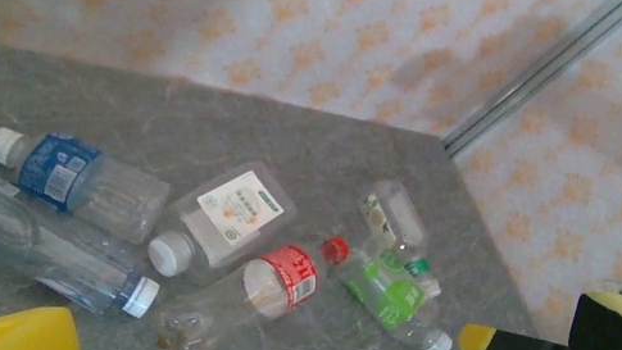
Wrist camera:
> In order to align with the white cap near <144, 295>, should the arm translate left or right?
Left.
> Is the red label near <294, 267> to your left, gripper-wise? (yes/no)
Yes.
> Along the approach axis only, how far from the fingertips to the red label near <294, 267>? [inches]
12.9 in.
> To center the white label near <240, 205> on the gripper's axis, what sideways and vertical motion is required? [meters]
Left 0.086 m / down 0.228 m.
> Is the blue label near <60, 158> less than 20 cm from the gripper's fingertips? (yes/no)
No.
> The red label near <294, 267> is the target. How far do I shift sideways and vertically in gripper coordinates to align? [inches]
Left 1.1 in / down 10.7 in.
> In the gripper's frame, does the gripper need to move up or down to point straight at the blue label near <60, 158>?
Down.
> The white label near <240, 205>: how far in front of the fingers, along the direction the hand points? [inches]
14.8 in.
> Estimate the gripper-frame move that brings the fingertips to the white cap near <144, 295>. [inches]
Left 5.9 in / down 9.3 in / forward 9.9 in.
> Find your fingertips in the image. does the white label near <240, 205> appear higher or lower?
Higher.
